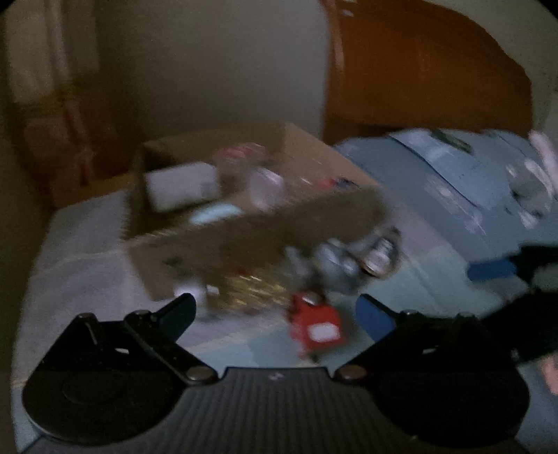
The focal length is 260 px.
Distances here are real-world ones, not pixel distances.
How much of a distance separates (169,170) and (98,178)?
15.03 inches

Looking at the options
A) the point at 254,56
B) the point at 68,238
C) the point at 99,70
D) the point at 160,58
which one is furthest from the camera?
the point at 254,56

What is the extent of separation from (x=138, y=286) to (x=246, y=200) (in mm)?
171

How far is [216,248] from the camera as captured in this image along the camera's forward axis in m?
0.210

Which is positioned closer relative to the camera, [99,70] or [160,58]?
[99,70]

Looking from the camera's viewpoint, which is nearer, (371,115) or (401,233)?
(401,233)

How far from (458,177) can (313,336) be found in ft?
2.281

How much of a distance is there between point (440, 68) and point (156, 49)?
1029 mm

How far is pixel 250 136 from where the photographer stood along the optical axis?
41.0cm

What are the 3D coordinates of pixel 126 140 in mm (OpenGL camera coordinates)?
(-512, 324, -741)

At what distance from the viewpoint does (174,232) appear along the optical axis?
185mm

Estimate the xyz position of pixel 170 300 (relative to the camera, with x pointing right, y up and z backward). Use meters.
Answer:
(-0.100, -0.061, -0.226)

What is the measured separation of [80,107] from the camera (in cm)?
39.9

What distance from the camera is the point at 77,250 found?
0.263 m

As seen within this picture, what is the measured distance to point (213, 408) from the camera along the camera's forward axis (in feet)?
0.151

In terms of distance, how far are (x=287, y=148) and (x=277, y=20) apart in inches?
23.25

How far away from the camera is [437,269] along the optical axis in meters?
0.266

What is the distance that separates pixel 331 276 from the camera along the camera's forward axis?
0.222 metres

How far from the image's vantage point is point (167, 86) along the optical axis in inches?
26.82

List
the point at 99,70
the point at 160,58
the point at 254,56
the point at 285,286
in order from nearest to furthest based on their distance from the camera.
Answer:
1. the point at 285,286
2. the point at 99,70
3. the point at 160,58
4. the point at 254,56

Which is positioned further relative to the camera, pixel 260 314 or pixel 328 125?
pixel 328 125

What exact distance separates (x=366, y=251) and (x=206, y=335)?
19.1 centimetres

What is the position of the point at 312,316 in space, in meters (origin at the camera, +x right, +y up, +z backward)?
(0.025, -0.055, -0.170)
